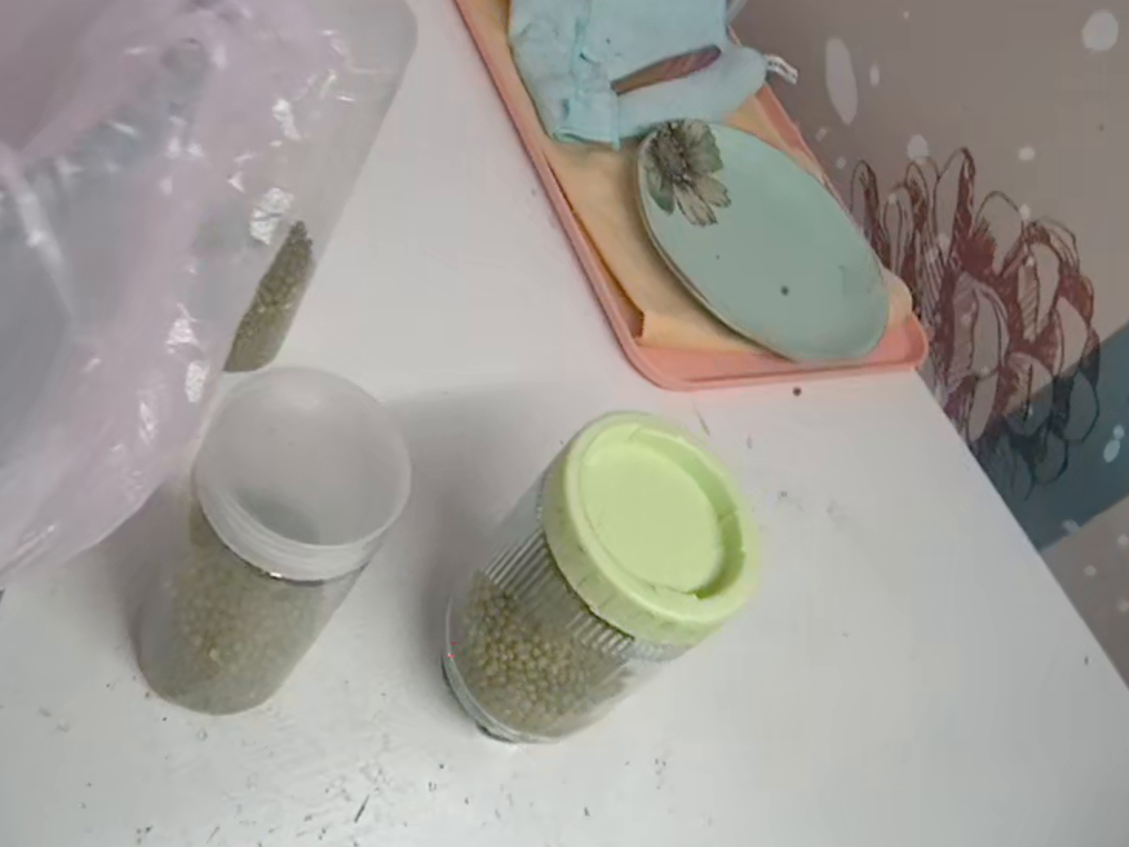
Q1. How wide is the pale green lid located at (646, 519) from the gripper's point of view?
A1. About 3.0 in, judging by the image.

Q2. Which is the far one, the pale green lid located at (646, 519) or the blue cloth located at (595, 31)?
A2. I'd go with the blue cloth.

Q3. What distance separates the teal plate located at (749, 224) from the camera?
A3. Estimated at 28.3 in.

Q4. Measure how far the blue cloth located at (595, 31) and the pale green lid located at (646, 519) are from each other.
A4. Around 19.7 in, point to point.

